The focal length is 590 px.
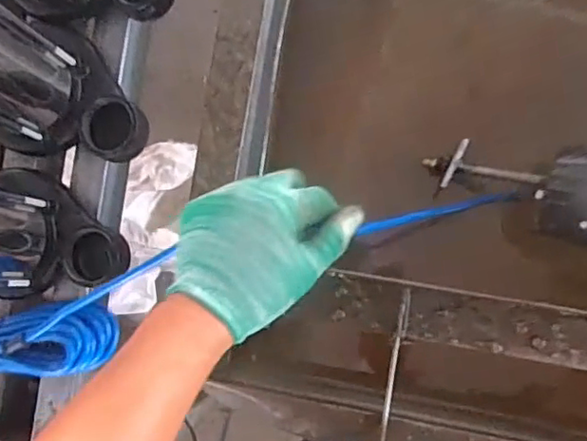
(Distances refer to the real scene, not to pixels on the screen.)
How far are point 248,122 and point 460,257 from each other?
0.434 m

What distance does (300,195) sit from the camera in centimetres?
40.4

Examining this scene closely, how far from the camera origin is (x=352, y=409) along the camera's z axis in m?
0.516

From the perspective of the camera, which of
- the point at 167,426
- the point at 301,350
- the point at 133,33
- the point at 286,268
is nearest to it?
the point at 167,426

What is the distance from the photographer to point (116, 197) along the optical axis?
1.912 ft

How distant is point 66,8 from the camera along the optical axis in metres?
0.532

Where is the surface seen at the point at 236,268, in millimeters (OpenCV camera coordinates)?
(-38, 32, 381)

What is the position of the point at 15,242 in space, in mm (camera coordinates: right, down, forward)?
(-247, 20, 504)

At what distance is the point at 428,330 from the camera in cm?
50.9

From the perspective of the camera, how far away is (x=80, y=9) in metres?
0.540

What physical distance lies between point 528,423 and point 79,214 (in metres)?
0.472

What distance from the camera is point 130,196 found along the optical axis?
1.125 m

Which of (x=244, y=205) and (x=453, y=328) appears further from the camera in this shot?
(x=453, y=328)

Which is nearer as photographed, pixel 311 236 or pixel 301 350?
pixel 311 236

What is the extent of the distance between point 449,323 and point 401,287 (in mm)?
53

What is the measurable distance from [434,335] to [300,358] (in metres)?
0.213

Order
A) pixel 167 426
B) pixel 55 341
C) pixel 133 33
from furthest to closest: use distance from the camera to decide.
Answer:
pixel 133 33
pixel 55 341
pixel 167 426

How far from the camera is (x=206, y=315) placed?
1.221 feet

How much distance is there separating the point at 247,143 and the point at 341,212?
0.556 ft

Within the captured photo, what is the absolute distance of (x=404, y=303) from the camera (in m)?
0.509

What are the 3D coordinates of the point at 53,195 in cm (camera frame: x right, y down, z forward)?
(-21.9, -2.2, 52.3)

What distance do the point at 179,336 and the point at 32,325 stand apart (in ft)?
0.728

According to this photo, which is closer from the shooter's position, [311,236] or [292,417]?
[311,236]
